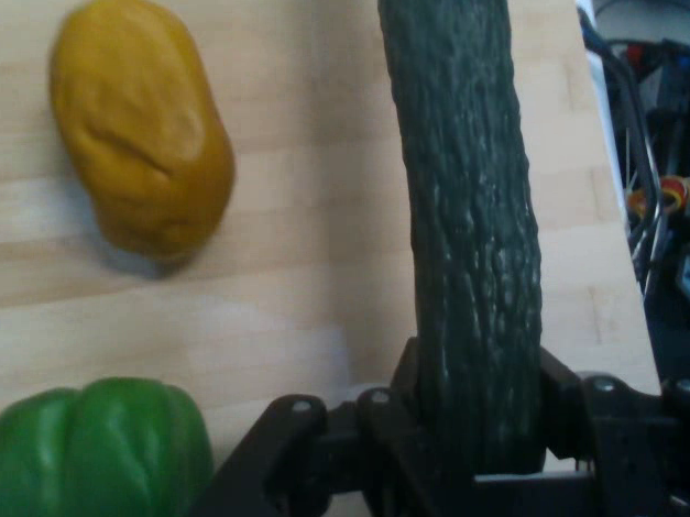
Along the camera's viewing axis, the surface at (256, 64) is 27.4 cm out.
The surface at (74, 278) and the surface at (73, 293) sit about 0.5 cm from each other.
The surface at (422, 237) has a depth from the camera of 15.0 cm.
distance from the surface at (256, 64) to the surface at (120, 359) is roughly 12.9 cm
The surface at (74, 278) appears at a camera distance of 25.5 cm.
